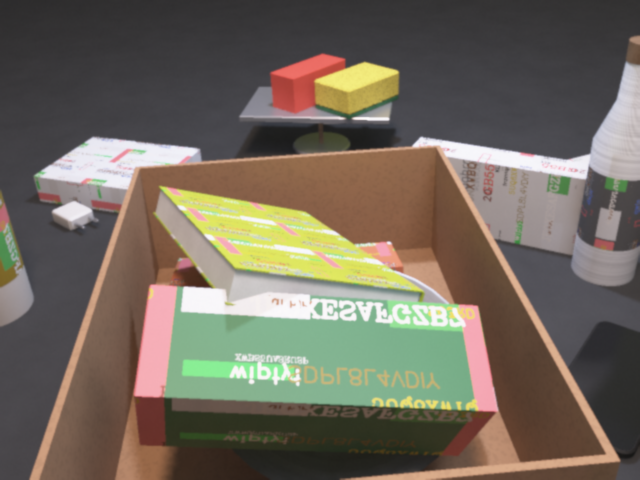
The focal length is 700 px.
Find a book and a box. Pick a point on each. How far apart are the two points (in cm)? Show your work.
Book: at (273, 251), depth ≈ 46.8 cm
Box: at (311, 373), depth ≈ 39.5 cm
Offset in the image plane ≈ 7.3 cm
Depth offset = 46.8 - 39.5 = 7.3 cm
Distance = √(offset in the image plane² + depth offset²) = √(7.3² + 7.3²) = 10.3 cm
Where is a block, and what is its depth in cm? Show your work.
Position in the image: (301, 82)
Edges: (301, 62), (315, 102)
Span in the image = √((315 - 301)² + (102 - 62)²) = 42 px
Actual span ≈ 5.6 cm
Distance = focal length × actual span / span in the image = 700 × 5.6 / 42 = 93.3 cm
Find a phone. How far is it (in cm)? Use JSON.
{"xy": [612, 383], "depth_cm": 55.8}
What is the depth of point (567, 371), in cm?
41.1
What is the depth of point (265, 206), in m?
0.62
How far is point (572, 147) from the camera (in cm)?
96.1
